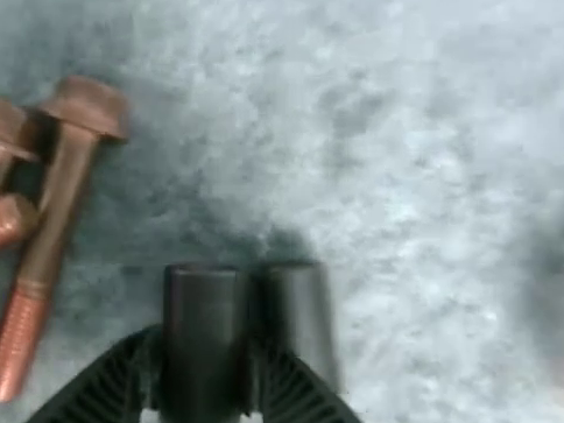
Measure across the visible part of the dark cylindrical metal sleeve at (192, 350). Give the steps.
True size ≈ 1.7 cm
Endpoints: (162, 349), (245, 353)
Size in the image = √((245 − 162)² + (353 − 349)²) = 83 px
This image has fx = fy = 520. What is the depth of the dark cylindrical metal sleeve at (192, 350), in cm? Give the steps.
Depth = focal length × true size / size in the image = 520 × 1.7 / 83 = 10.7 cm
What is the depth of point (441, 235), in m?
0.129
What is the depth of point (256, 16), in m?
0.125
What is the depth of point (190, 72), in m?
0.124
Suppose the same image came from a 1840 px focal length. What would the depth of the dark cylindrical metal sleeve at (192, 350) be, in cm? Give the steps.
Depth = focal length × true size / size in the image = 1840 × 1.7 / 83 = 37.7 cm
